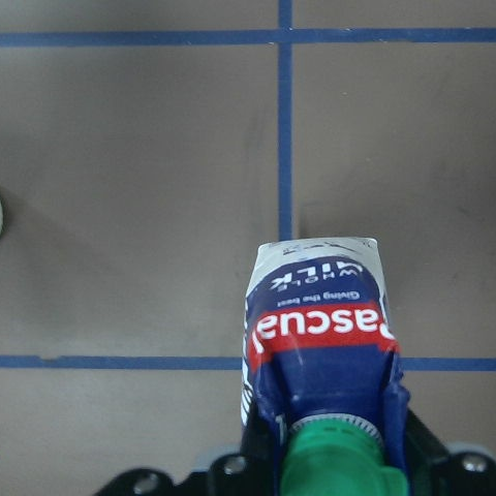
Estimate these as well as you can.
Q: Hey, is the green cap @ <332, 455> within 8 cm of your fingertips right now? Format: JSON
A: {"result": true}
